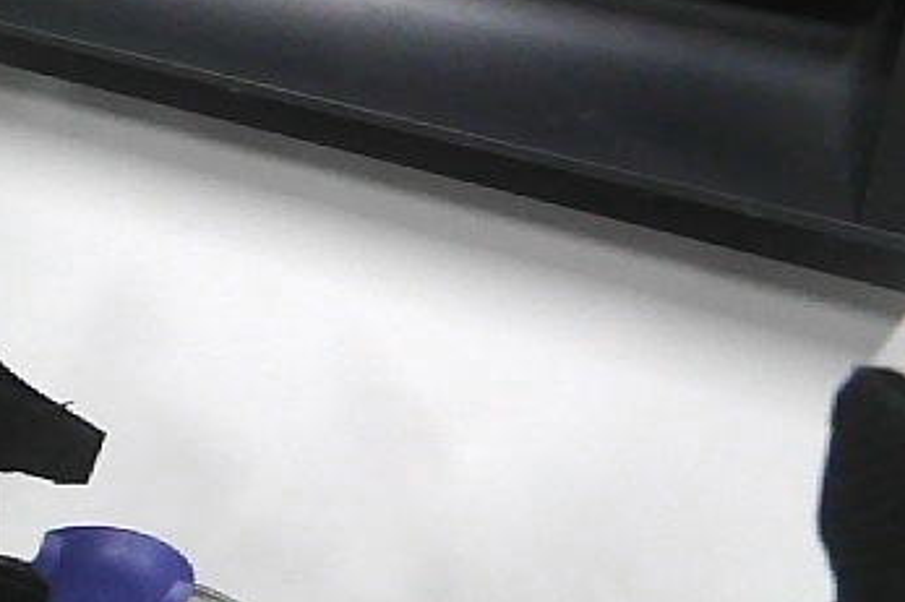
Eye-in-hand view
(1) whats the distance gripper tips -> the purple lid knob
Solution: 34.7 cm, roughly.
